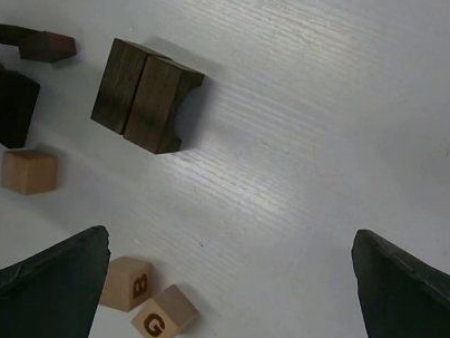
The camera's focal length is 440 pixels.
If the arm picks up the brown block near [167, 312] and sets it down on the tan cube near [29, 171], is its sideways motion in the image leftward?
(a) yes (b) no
a
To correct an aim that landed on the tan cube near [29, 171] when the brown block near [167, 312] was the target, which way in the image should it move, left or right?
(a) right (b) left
a
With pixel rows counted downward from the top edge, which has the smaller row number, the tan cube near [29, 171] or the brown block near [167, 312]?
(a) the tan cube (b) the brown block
a
